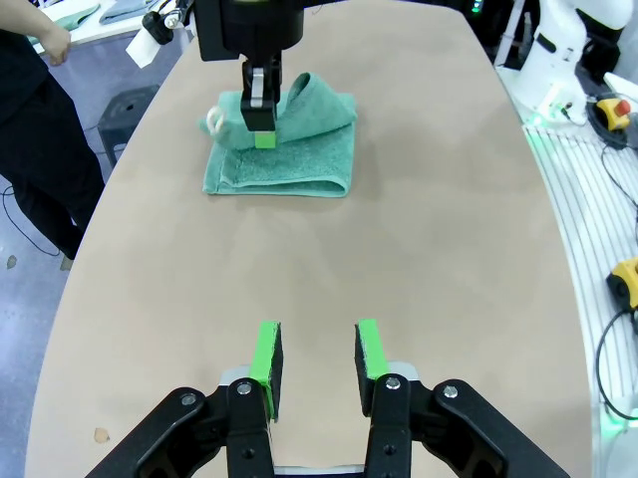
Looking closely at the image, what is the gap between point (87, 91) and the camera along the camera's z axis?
2093 millimetres

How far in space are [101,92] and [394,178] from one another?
2506mm

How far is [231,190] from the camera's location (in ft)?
1.37

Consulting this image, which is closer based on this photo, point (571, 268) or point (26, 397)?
point (571, 268)

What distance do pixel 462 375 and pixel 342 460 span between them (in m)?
0.13

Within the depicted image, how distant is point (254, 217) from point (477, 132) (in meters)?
0.34

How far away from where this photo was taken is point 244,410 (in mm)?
92

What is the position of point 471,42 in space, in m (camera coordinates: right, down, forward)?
(0.320, -0.424, 0.624)

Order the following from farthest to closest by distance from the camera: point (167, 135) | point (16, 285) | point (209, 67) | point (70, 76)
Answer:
point (70, 76), point (16, 285), point (209, 67), point (167, 135)

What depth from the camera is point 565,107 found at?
2.166 ft

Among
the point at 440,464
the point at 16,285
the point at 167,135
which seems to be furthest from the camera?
the point at 16,285

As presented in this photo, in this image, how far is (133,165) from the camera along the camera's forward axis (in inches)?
17.79

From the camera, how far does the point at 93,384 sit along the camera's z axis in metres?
0.30

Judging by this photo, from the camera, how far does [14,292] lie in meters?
1.31

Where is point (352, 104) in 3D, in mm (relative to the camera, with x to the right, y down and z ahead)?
(50, -204, 492)

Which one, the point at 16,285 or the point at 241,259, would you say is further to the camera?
the point at 16,285

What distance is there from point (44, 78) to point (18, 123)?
12.3 centimetres

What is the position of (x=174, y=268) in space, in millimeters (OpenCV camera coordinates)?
(-154, 25, 370)

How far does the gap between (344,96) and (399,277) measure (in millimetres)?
293

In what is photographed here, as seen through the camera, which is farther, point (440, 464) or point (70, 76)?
point (70, 76)

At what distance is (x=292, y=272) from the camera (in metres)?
0.37

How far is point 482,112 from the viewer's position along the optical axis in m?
0.50

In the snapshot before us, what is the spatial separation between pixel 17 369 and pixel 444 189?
173.7cm
